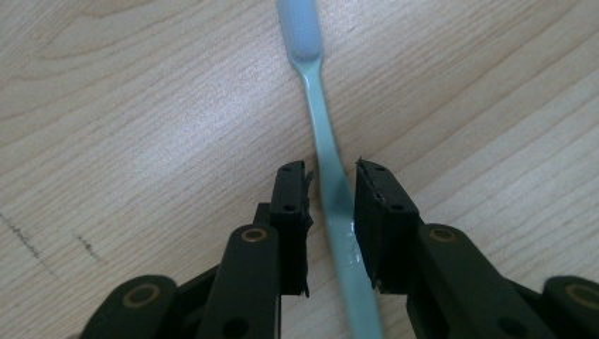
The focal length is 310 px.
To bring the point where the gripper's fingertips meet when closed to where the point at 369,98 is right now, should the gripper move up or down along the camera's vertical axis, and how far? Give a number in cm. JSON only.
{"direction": "up", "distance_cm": 3.3}

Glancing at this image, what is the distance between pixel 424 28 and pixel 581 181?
0.271ft

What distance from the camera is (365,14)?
0.106m

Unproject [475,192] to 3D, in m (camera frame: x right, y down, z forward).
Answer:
(0.067, 0.009, 0.117)

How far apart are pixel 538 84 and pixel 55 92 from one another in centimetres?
17.7

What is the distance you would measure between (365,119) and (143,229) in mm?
98

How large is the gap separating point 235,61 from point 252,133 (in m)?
0.026

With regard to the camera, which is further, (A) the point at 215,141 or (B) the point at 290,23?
(A) the point at 215,141

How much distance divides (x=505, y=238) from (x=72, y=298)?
18.2cm

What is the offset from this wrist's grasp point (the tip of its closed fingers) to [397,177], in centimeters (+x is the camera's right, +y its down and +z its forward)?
(2.8, -0.5, 0.3)

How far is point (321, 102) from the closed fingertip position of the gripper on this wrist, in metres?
0.032

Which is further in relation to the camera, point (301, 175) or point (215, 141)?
point (215, 141)

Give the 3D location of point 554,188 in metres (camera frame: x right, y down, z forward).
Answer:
(0.096, 0.007, 0.115)

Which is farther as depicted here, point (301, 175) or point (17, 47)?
point (17, 47)

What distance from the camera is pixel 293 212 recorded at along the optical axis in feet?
0.240

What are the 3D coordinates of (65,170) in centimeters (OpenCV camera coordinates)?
(-9.3, 0.0, 12.0)

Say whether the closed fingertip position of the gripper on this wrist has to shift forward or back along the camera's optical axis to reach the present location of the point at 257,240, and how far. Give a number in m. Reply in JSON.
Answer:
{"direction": "back", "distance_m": 0.045}

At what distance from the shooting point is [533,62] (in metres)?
0.107

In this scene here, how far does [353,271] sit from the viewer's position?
4.07 inches

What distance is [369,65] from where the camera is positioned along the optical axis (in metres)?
0.109

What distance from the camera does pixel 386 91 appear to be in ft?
0.363

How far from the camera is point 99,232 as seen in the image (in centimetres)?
12.5

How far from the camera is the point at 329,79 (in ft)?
0.363

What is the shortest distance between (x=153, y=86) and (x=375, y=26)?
83mm

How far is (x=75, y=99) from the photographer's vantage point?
115 mm
